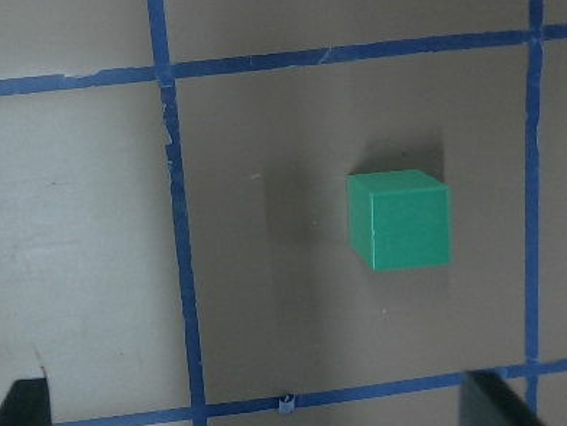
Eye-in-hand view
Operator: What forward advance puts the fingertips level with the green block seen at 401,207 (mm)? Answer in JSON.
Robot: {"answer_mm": 240}
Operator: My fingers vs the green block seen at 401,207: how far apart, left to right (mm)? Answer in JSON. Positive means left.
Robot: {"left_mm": -106}
